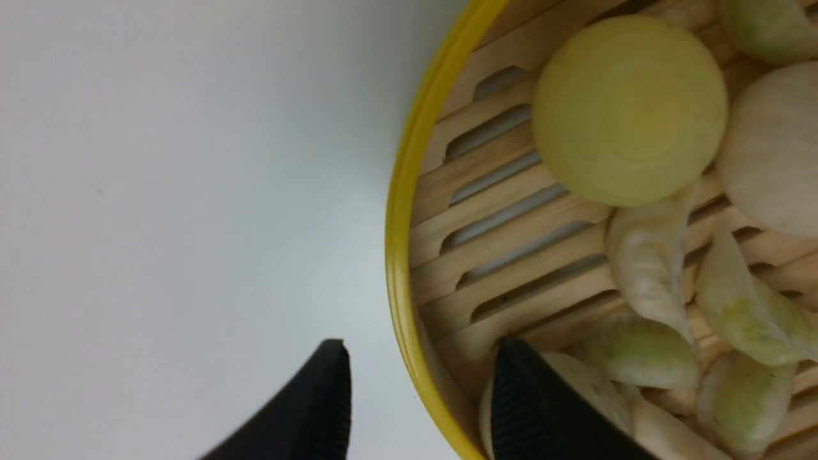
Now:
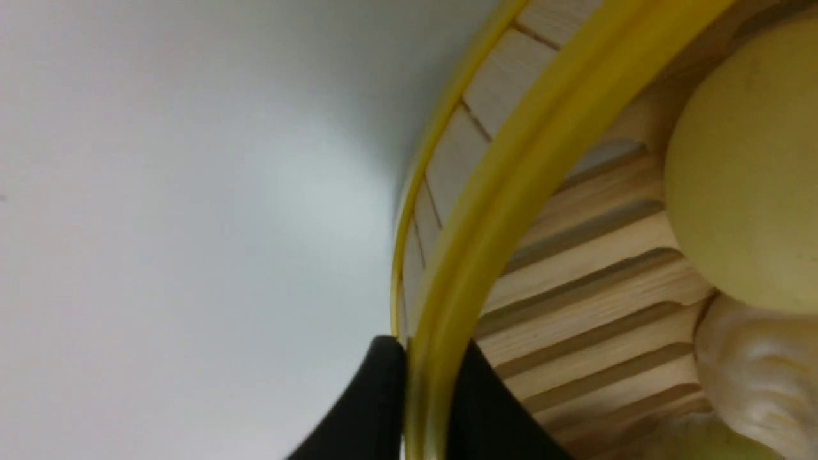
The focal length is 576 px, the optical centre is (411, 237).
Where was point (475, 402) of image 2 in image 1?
on the gripper
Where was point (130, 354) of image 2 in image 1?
[170, 311]
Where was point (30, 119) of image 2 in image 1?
[131, 129]
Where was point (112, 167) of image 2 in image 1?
[179, 164]
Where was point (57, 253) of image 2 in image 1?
[132, 226]
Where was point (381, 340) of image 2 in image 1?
on the gripper
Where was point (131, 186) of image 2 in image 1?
[189, 178]
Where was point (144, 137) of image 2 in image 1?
[203, 144]
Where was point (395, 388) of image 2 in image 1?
on the gripper
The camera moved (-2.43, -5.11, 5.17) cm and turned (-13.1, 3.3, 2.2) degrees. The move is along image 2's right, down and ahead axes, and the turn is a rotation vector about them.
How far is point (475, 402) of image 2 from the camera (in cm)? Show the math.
In image 1: it moves with the camera, so can't triangulate
Estimated depth: about 8.9 cm
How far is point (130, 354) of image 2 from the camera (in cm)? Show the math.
In image 1: (170, 311)
Lens distortion: small
Without the rotation = (170, 311) rotated by (13.1, -3.3, -2.2) degrees = (132, 189)
Shift in y = 189 - 354 = -165 px
Pixels from centre = 189 - 237 = -48 px
Depth = (focal length * move down - pixels from centre * move ahead) / shift = (576 * (-5.11) - (-48) * 5.17) / (-165) = (-2943.36 - (-248.16)) / (-165) = -2695.2 / (-165) = 16.3 cm
